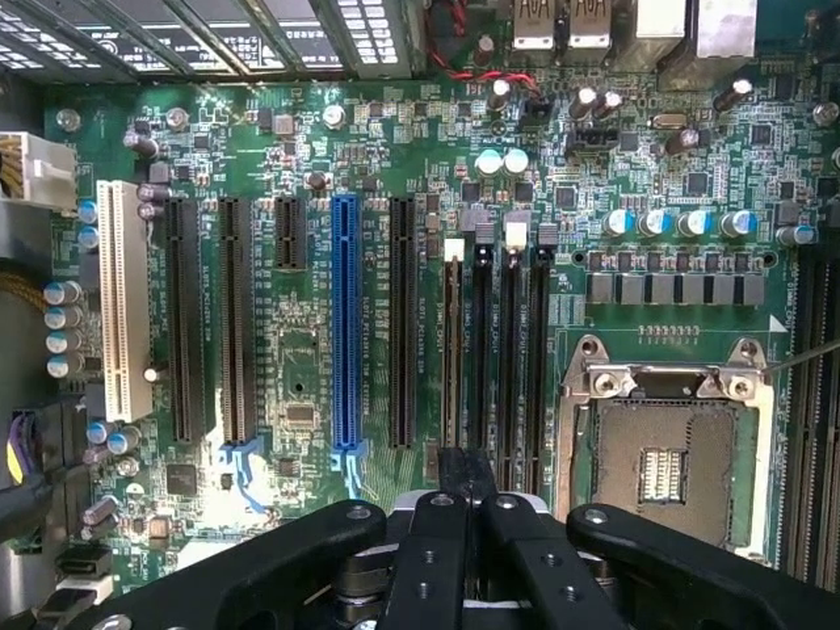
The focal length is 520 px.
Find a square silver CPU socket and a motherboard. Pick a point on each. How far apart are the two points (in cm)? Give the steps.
Square silver CPU socket: pixel (670, 453), depth ≈ 18.7 cm
Motherboard: pixel (303, 369), depth ≈ 19.3 cm
Offset across the image ≈ 13.8 cm
Depth offset = 19.3 - 18.7 = 0.6 cm
Straight-line distance = √(offset across the image² + depth offset²) = √(13.8² + 0.6²) = 13.8 cm
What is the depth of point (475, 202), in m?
0.184
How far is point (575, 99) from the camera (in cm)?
17.5
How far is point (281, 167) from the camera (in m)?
0.187
